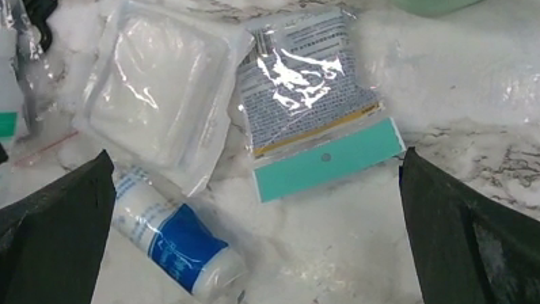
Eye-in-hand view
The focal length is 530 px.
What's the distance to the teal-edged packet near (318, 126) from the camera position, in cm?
27.4cm
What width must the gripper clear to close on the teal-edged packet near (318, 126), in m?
0.065m
